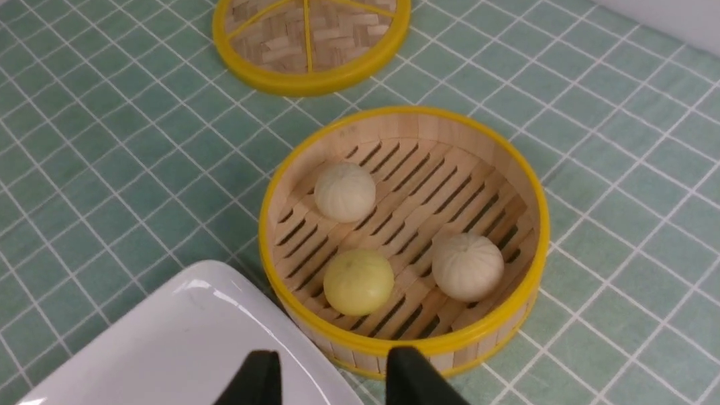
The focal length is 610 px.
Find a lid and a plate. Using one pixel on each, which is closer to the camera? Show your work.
Lid: pixel (308, 36), depth: about 64.9 cm
Plate: pixel (120, 402), depth: about 49.2 cm
Compare the depths: 49.2 < 64.9
Closer to the camera: plate
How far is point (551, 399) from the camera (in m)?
0.445
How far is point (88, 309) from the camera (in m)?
0.549
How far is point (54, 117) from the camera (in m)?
0.690
